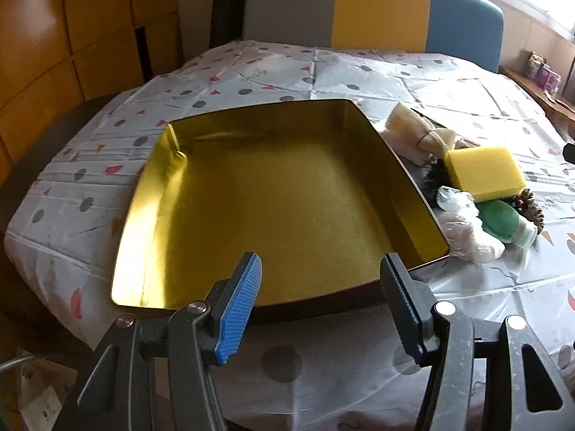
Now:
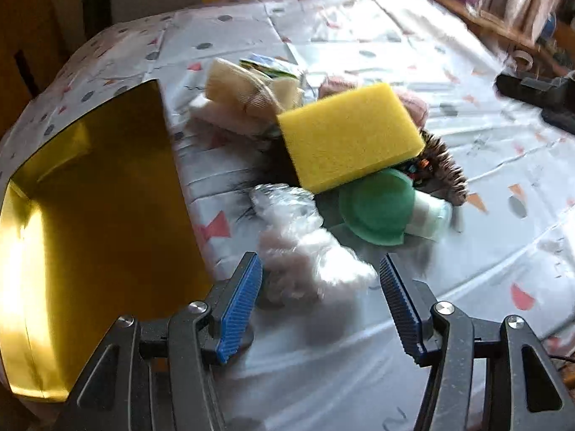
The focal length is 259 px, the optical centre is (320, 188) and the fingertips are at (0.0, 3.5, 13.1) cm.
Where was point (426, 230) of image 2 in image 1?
[521, 240]
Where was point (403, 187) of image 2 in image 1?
[511, 210]
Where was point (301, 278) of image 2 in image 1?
[464, 245]
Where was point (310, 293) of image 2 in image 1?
[467, 255]
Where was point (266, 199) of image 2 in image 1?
[448, 194]
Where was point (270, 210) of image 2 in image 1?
[451, 201]
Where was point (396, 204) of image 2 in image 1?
[509, 218]
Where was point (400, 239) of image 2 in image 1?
[509, 240]
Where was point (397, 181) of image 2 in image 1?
[507, 206]
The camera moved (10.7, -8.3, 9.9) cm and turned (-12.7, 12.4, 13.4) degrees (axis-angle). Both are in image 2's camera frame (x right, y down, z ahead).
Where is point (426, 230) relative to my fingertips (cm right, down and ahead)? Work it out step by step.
Same point in image 1: (521, 240)
Lens distortion: large, but it mostly cancels out here
Without the rotation = (521, 240) rotated by (12.7, -12.4, -13.4) degrees = (443, 144)
Parallax in y = 144 - 230 = -86 px
Pixels from centre = 144 - 188 = -44 px
Depth = (focal length × move down - pixels from centre × move ahead) / parallax = (259 × (-8.3) - (-44) × 9.9) / (-86) = (-2149.7 - (-435.6)) / (-86) = -1714.1 / (-86) = 19.9 cm
Right of the camera ≈ 8.8 cm
Down from the camera ≈ 3.5 cm
From the fingertips = (right, down, depth) - fingertips = (8.8, 3.5, 19.9) - (0.0, 3.5, 13.1) = (8.8, 0.0, 6.8) cm
If I closed now, would that point be between the fingertips? no
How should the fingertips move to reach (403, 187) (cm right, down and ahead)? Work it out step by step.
Same point in image 1: (511, 210)
Lens distortion: too large to triangulate
Estimated depth ≈ 20.0 cm
Right of the camera ≈ 6.7 cm
Down from the camera ≈ 0.0 cm
From the fingertips = (right, down, depth) - fingertips = (6.7, 0.0, 20.0) - (0.0, 3.5, 13.1) = (6.7, -3.5, 6.9) cm
If I closed now, would that point be between the fingertips? no
